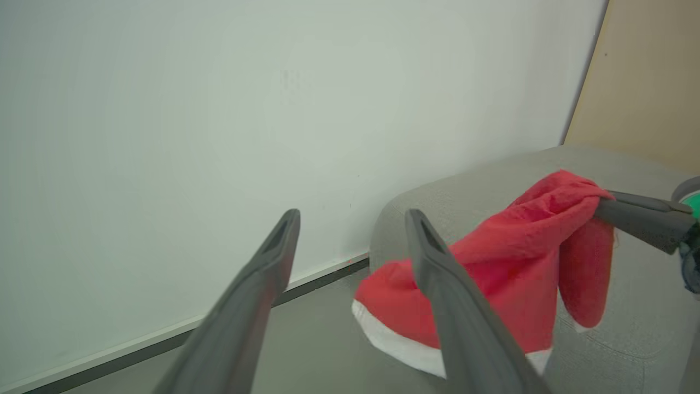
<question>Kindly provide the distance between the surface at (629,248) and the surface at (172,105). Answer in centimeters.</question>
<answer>85.2 cm</answer>
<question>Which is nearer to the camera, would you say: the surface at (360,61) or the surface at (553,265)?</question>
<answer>the surface at (553,265)</answer>
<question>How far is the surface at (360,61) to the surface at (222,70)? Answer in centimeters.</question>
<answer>30.3 cm</answer>
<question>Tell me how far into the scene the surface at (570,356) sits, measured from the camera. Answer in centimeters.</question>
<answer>34.5 cm</answer>
